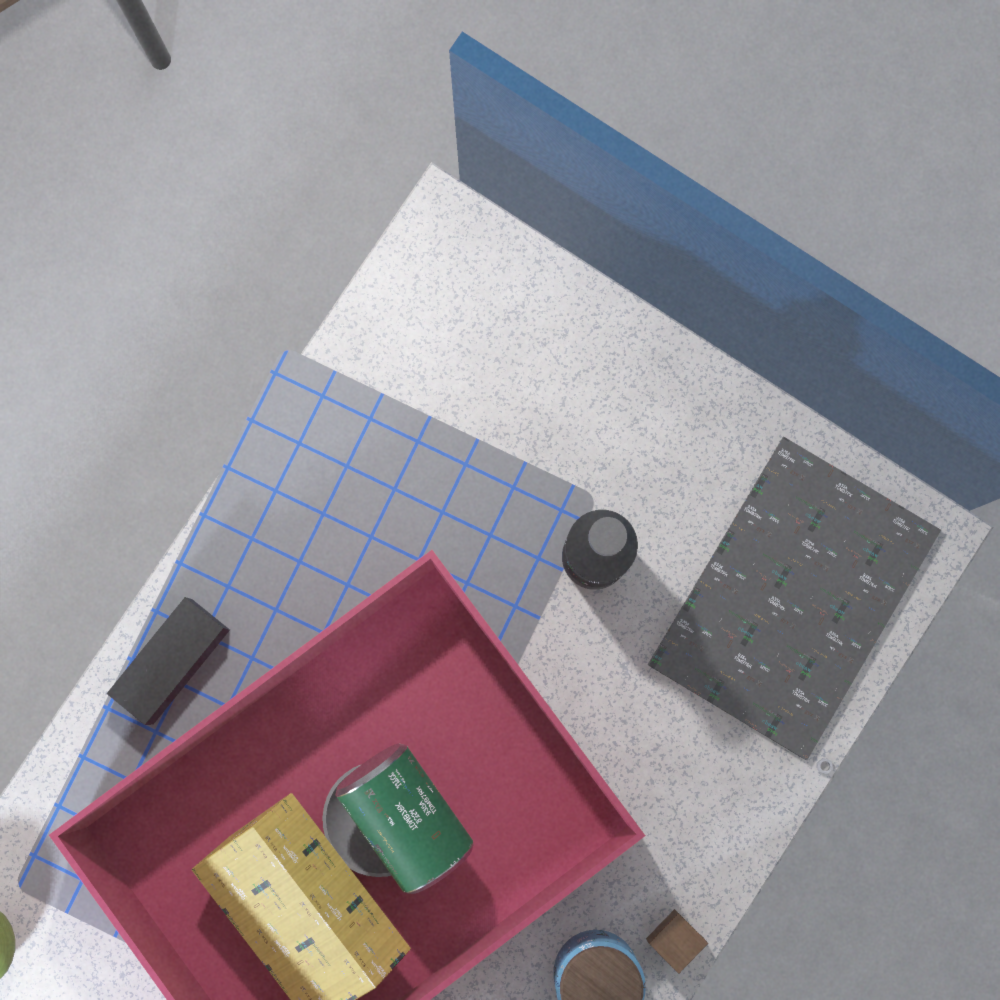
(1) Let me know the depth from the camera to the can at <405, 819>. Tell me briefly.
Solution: Roughly 5.5 feet from the viewpoint.
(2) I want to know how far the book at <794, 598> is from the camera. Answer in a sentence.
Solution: It's about 5.9 feet away.
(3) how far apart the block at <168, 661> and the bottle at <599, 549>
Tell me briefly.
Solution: Approximately 1.4 feet.
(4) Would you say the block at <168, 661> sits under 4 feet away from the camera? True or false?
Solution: false
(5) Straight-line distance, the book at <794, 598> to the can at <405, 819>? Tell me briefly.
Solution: roughly 1.3 feet
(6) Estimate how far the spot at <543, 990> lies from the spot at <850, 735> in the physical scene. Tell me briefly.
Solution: 1.2 feet or so.
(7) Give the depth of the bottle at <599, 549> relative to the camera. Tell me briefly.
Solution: Roughly 5.1 feet.
